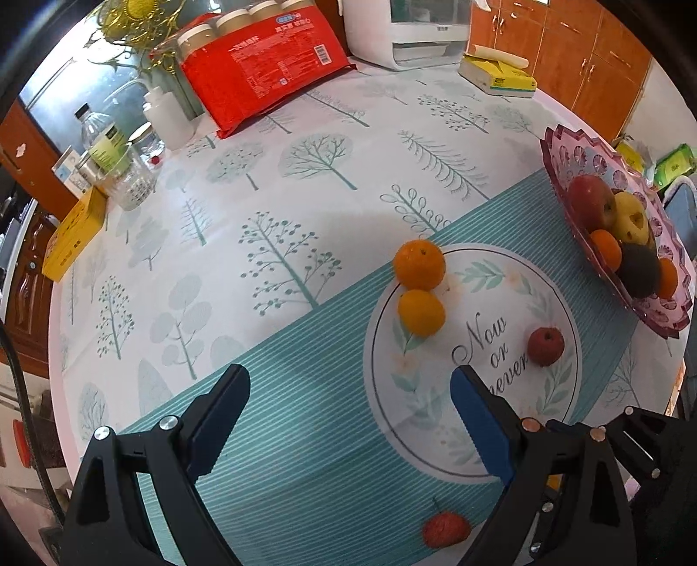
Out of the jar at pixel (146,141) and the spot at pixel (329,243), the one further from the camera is the jar at pixel (146,141).
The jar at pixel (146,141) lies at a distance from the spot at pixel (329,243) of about 17.1 in.
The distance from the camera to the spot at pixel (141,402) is 7.7 in.
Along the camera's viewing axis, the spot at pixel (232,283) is 9.2 in out.
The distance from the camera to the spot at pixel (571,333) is 7.2 in.
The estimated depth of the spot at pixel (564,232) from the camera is 8.7 in.
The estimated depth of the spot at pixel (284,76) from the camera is 12.2 in.
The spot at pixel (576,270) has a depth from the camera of 8.0 in.
